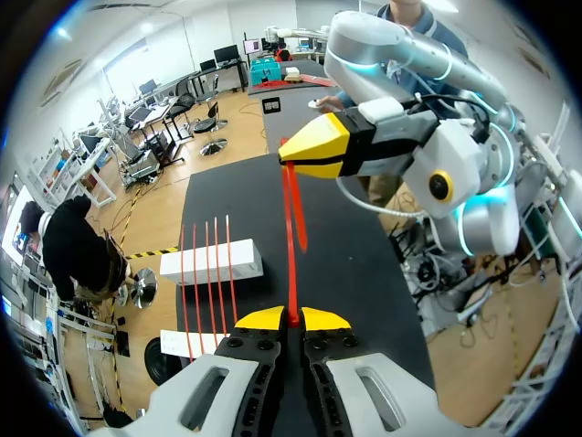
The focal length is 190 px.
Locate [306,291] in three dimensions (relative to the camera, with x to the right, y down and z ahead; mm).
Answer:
(41, 193, 488)

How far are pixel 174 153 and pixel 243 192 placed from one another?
95.02 inches

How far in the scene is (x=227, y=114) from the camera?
2.922m

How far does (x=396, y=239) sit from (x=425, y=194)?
1217 millimetres

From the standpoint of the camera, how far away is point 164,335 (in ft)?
1.076

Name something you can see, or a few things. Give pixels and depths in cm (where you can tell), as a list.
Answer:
- red tape (291, 256)
- tabletop (346, 264): 52.1 cm
- white blocks (244, 260): 43.6 cm

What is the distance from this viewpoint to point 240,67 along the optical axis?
10.344 feet

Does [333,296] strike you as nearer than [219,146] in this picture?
Yes

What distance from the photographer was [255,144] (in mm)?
2247

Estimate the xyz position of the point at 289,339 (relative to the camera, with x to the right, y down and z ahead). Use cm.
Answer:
(-0.6, 30.4, 41.9)

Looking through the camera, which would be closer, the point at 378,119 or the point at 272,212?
the point at 378,119

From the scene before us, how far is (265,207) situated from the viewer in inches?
26.02

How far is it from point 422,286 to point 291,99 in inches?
70.58

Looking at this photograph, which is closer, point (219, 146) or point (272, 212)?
point (272, 212)

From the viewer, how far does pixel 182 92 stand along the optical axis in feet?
6.750

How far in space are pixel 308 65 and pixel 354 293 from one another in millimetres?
2636

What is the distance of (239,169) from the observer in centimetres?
78.9

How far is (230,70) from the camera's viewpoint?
331.4 centimetres
